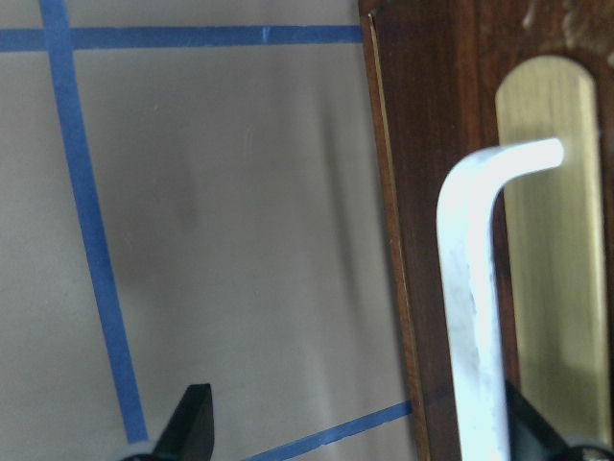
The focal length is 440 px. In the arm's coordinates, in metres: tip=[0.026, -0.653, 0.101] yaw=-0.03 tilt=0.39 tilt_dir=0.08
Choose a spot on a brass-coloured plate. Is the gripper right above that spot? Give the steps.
Brass-coloured plate: at (547, 96)
Where the gripper would land: (264, 321)
Gap right in the image ≈ 0.061 m
Gap up in the image ≈ 0.102 m
Image right, in the arm's axes = (cos(yaw), sin(yaw)) = (cos(-0.03), sin(-0.03)) = (1.000, -0.030)
Image up, in the arm's axes = (-sin(yaw), cos(yaw)) = (0.030, 1.000)
Move = gap right · image right + gap up · image up = 0.061 · (1.000, -0.030) + 0.102 · (0.030, 1.000) = (0.064, 0.100) m
New position = tip + move = (0.026, -0.653) + (0.064, 0.100) = (0.090, -0.553) m
Distance to move = √(0.064² + 0.100²) = 0.119 m
Lined up (within 0.02 m)? 0.119 ≥ 0.02, so no
